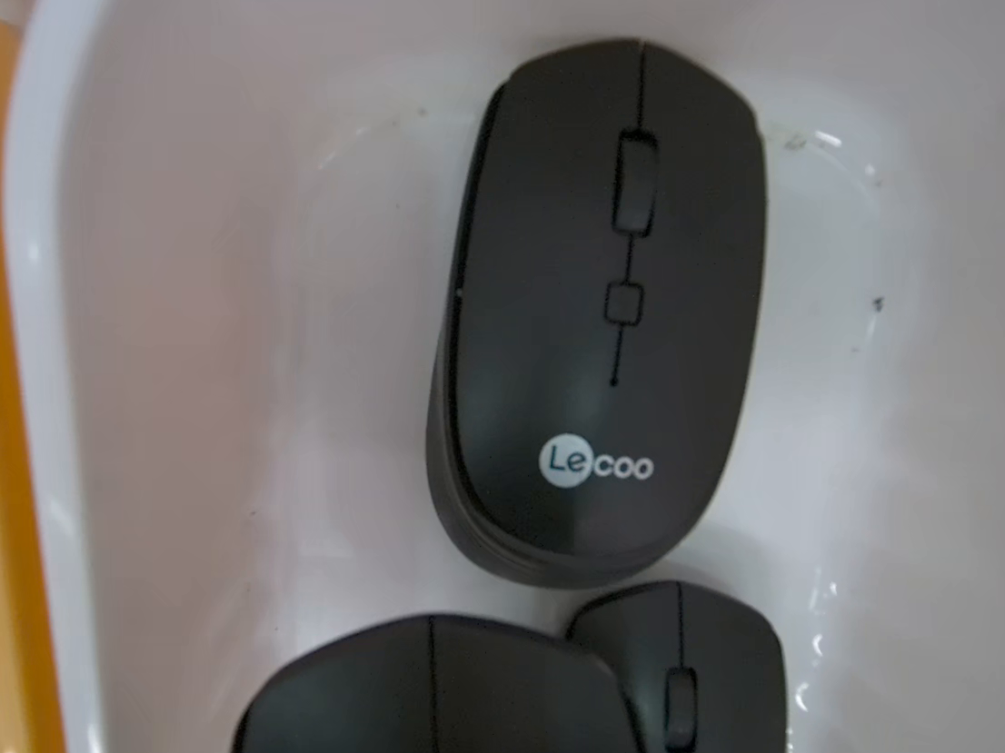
Query: Is the black mouse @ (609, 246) less than 10 cm wide from edge to edge?
[A] Yes
[B] No
Result: [A] Yes
Query: Ignoring horizontal offset, is the white round logo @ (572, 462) down or up from the black mouse in the frame?
[A] up
[B] down
Result: [B] down
